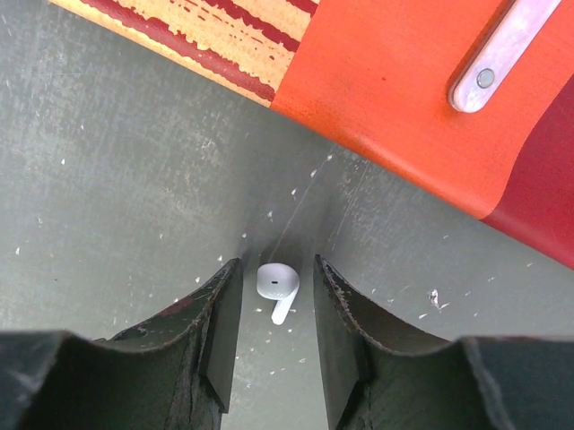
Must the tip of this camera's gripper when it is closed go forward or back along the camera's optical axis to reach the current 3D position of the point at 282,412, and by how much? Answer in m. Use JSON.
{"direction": "forward", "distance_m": 0.036}

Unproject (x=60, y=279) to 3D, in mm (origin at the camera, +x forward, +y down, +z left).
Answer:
(155, 27, 101)

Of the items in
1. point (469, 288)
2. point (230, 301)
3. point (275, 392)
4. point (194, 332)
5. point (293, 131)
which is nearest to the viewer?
point (194, 332)

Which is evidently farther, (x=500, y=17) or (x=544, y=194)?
(x=544, y=194)

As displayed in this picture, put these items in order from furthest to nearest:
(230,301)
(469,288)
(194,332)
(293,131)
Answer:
1. (469,288)
2. (293,131)
3. (230,301)
4. (194,332)

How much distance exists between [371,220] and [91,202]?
0.12m

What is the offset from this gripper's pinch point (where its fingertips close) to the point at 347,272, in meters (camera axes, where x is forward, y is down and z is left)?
(0.006, 0.004, -0.030)

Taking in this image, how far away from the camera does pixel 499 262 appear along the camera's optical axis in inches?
6.08

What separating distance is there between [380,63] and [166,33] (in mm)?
71

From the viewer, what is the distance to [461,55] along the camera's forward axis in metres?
0.12

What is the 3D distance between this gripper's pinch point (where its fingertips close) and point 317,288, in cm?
2.6

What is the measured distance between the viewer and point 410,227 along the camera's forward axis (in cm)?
14.8

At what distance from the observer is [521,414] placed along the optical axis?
0.03 metres

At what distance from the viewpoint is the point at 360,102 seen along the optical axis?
122 mm

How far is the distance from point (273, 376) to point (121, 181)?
11.8cm

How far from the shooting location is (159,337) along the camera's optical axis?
0.232ft

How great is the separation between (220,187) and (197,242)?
0.03m

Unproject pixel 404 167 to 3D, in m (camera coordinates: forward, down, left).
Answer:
(0.128, -0.019, -0.043)

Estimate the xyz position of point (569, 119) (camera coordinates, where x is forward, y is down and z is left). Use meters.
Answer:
(0.128, -0.036, -0.104)

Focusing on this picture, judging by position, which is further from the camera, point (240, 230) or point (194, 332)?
point (240, 230)

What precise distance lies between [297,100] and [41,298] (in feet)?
0.47

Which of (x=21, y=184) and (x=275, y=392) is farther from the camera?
(x=275, y=392)

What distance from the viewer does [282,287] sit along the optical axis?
5.64 inches

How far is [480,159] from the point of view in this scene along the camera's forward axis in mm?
130

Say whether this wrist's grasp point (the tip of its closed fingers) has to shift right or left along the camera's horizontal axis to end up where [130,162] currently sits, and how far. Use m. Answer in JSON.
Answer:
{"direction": "left", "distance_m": 0.057}

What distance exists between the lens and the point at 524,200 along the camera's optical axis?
0.14 meters

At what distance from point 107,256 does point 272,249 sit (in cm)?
7.1
